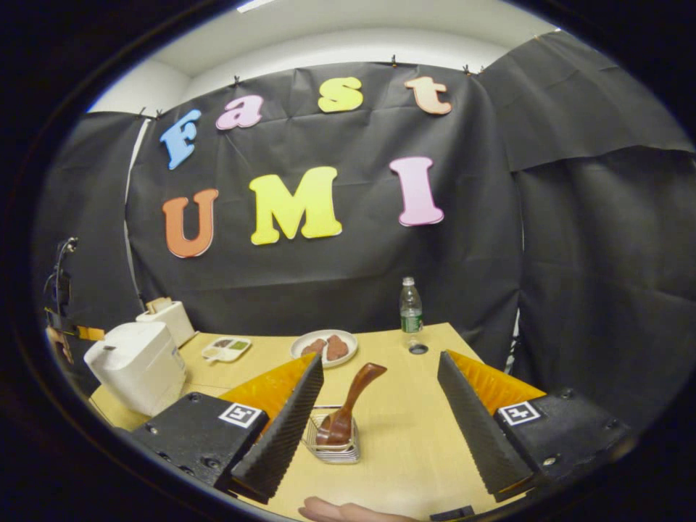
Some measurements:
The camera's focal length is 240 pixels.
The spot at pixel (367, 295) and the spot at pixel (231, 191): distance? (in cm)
74 centimeters

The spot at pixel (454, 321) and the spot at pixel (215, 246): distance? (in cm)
106 centimeters

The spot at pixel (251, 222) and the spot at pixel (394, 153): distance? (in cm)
64 centimeters

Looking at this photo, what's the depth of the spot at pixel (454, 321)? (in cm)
87 centimeters

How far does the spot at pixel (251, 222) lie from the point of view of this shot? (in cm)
87 centimeters

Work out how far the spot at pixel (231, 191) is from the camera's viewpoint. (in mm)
847 millimeters

